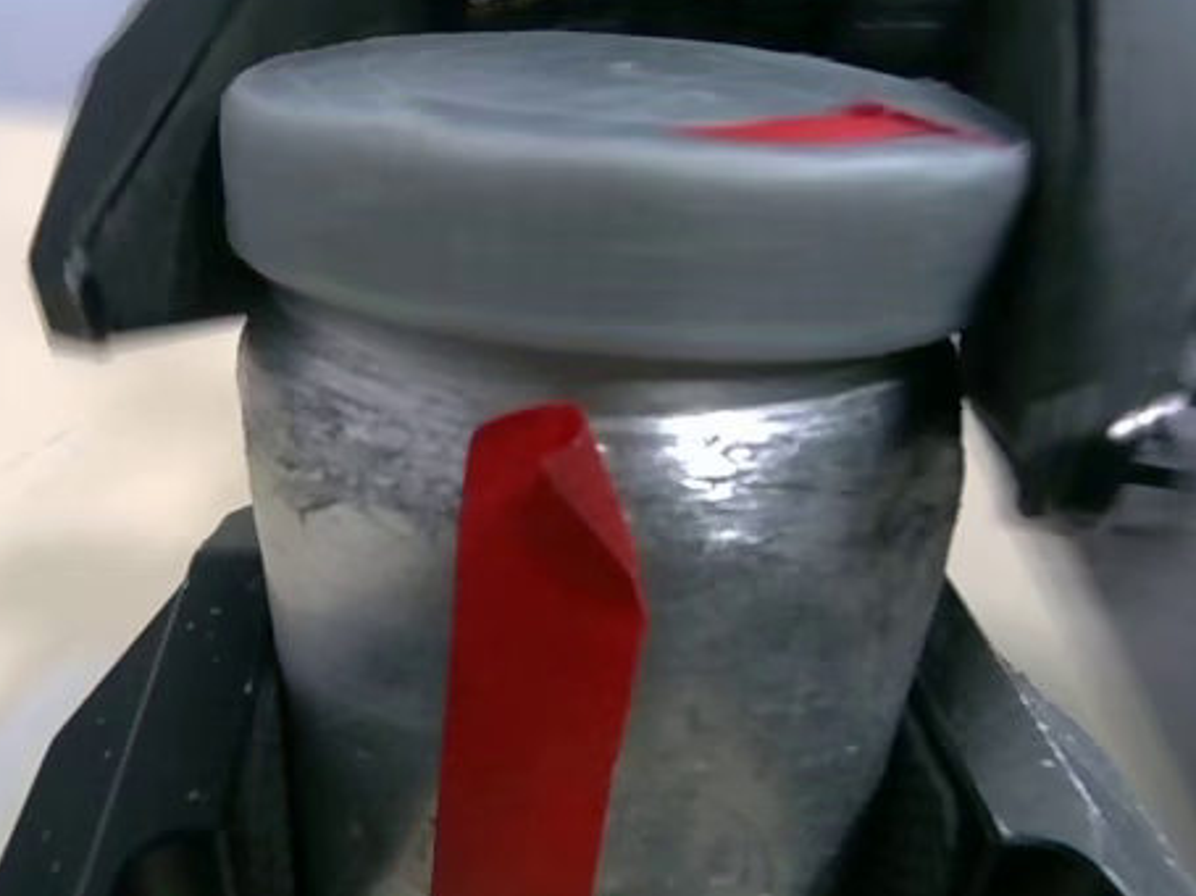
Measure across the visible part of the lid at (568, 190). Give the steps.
True size ≈ 4.4 cm
Edges: (225, 161), (1005, 228)
Apparent size = √((1005 − 225)² + (228 − 161)²) = 783 px
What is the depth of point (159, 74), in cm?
6.5
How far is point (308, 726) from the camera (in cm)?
6.7
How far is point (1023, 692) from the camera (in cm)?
6.7
